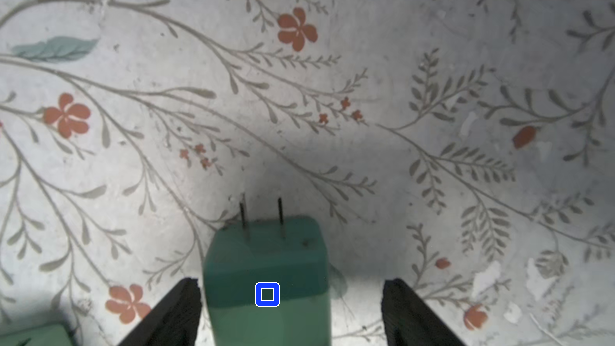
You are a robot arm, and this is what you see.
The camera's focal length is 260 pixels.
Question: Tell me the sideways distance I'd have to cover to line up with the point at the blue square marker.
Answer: Left: 1.0 centimeters.

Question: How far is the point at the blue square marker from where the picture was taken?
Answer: Around 8.3 centimeters.

